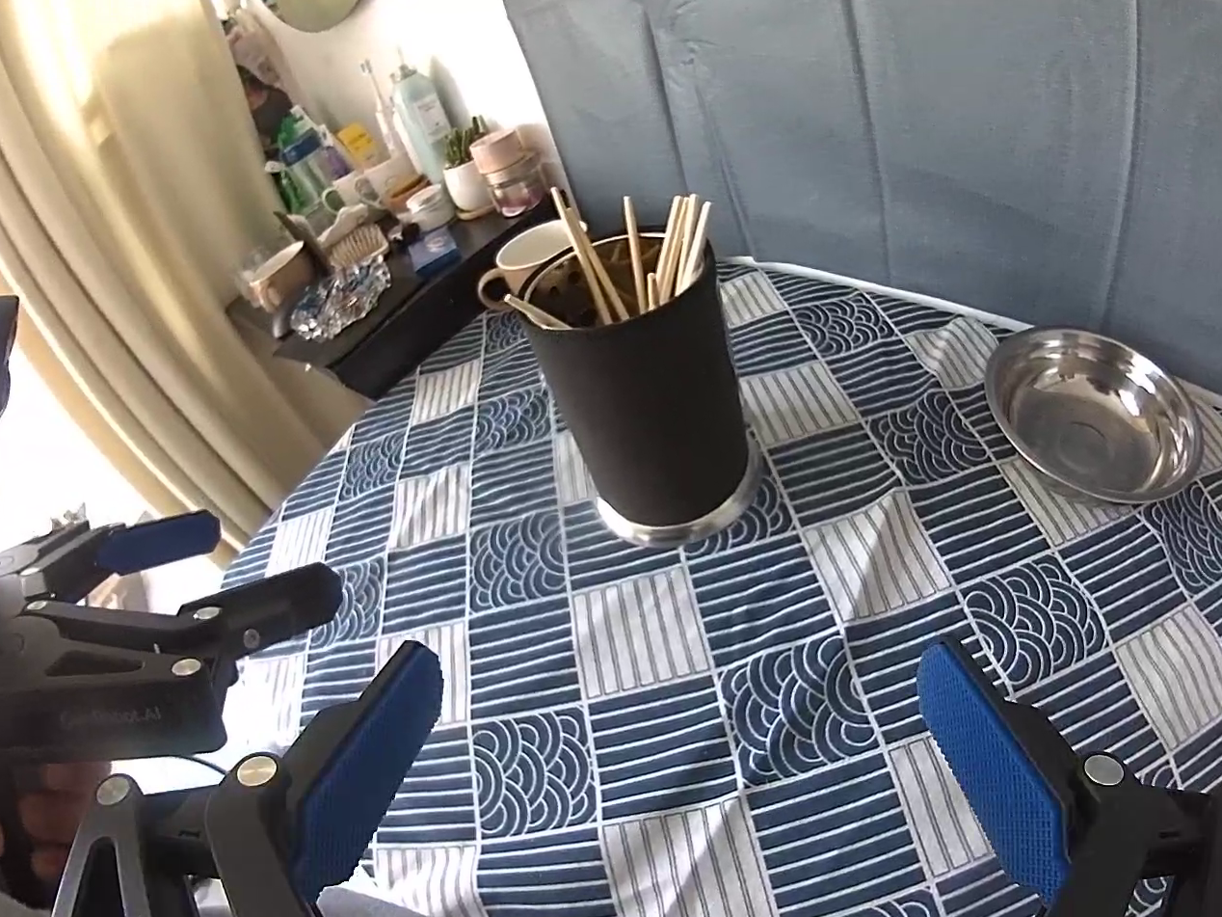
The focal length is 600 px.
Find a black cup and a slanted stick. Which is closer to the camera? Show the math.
Black cup: at (644, 392), depth ≈ 29.5 cm
Slanted stick: at (638, 280), depth ≈ 33.1 cm
Depths: 29.5 < 33.1
Closer: black cup
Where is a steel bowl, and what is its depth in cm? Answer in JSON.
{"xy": [1083, 406], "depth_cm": 36.1}
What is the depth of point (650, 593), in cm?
35.6
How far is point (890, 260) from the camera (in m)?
0.475
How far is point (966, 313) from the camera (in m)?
0.460
